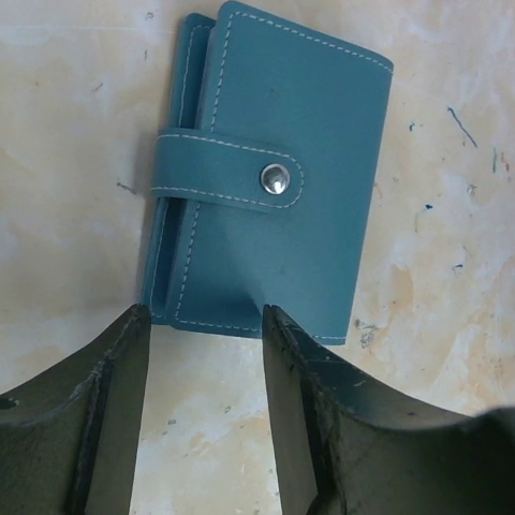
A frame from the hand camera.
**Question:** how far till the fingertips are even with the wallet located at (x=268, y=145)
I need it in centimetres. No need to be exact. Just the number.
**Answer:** 4

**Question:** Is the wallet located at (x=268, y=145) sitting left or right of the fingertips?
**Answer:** right

